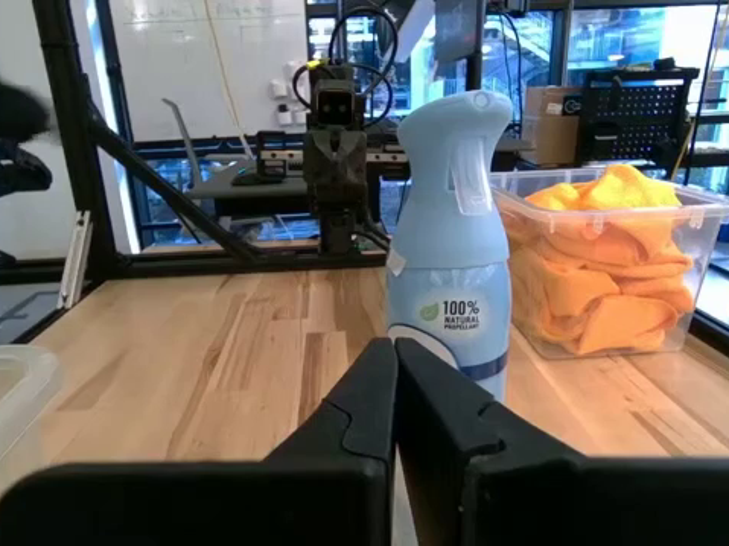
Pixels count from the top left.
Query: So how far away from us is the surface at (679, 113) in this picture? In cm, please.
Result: about 221 centimetres
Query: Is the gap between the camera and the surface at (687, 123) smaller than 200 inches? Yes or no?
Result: yes
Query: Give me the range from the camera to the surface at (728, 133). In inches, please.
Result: about 149 inches
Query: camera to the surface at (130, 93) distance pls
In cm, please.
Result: about 320 centimetres
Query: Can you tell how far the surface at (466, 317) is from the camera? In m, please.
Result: about 0.21 metres
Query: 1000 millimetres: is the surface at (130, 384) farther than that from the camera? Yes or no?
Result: no
